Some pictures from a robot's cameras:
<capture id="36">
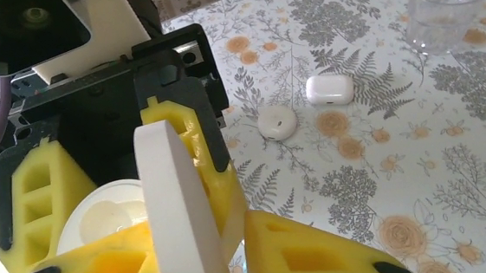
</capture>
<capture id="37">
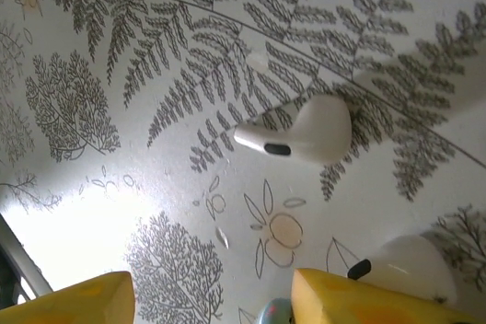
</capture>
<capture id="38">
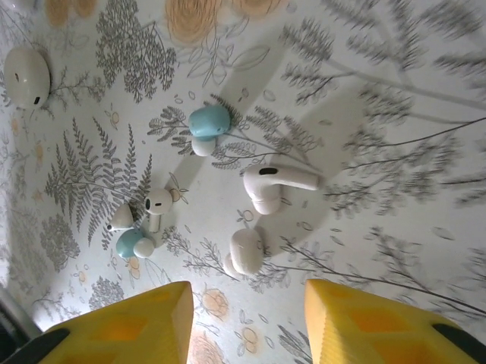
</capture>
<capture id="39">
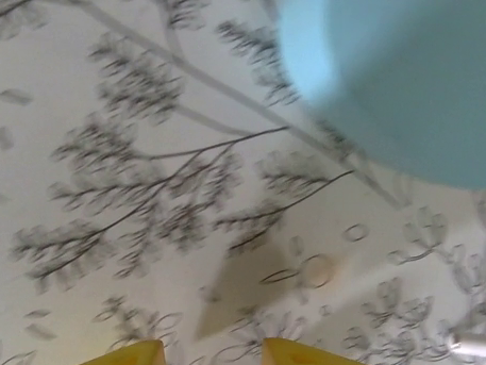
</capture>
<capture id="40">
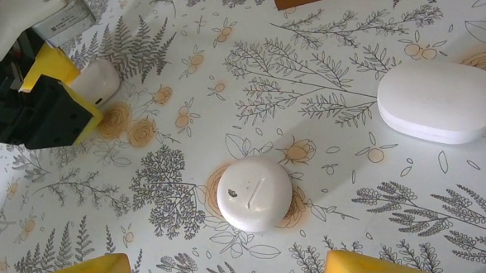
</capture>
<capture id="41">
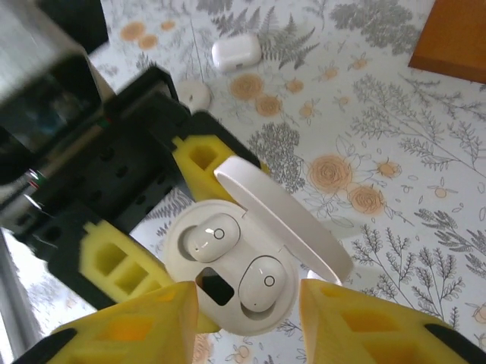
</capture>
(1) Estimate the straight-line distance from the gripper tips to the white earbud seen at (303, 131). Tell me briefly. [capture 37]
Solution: About 0.05 meters from the white earbud seen at (303, 131).
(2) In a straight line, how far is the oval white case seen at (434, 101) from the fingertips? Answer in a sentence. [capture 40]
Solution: It's 0.15 meters.
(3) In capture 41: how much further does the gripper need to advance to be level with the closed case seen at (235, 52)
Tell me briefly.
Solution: Roughly 0.32 meters.
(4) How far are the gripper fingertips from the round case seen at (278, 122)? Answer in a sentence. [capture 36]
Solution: I'd put it at 0.34 meters.
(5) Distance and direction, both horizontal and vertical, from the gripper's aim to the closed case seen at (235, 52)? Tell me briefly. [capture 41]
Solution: Approximately 0.01 meters to the left and 0.06 meters up.
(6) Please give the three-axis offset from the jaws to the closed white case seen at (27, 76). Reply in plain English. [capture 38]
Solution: 0.17 meters to the left, 0.05 meters up and 0.18 meters forward in the hand's frame.
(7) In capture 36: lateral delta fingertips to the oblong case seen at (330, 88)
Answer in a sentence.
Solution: I'd say 0.16 meters to the right.
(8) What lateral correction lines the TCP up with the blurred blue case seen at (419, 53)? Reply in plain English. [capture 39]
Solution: 0.03 meters to the right to line up with the blurred blue case seen at (419, 53).
